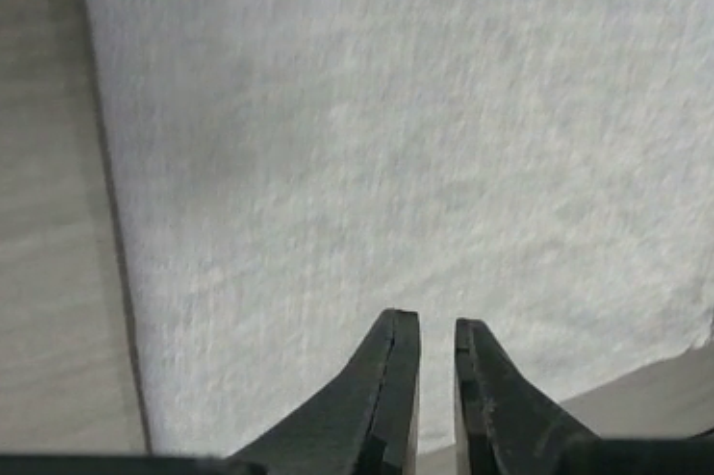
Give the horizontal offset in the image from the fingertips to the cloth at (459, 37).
0.6 cm to the right
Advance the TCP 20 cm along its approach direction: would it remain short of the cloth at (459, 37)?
No
